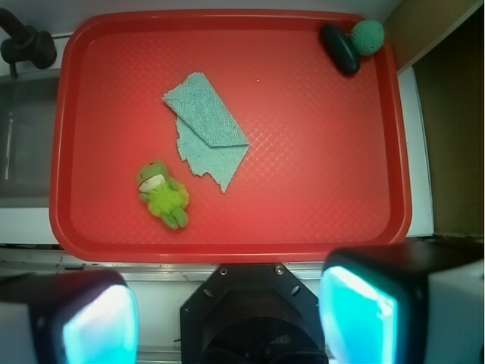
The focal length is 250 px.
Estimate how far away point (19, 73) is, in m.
0.302
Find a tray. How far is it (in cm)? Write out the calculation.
Location: (326, 152)
Opposite edges: (54, 137), (405, 137)
Size in the image = 405 - 54 = 351 px
Physical size ~ 40.5 cm
Depth = focal length * physical size / size in the image = 250 * 40.5 / 351 = 28.8 cm
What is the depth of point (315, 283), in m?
0.275
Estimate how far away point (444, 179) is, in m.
0.268
